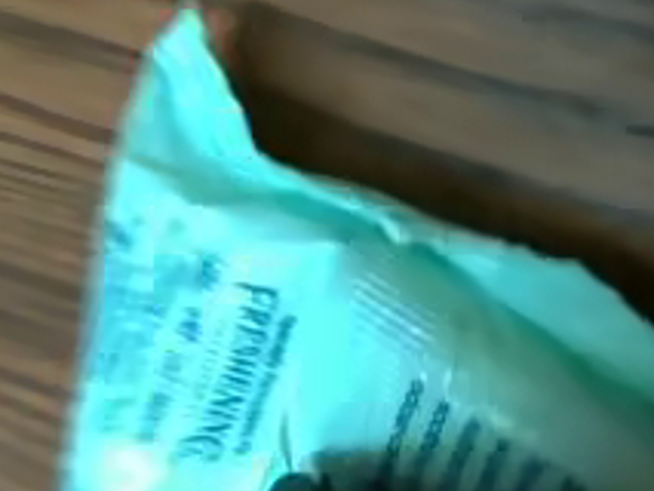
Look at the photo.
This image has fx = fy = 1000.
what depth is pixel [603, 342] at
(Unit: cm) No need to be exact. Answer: Roughly 9 cm
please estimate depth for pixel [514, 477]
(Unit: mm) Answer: Roughly 90 mm
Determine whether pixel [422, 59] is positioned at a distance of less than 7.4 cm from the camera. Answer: No
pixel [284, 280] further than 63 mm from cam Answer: Yes
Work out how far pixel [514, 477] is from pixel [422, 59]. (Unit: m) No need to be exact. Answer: Roughly 0.04 m
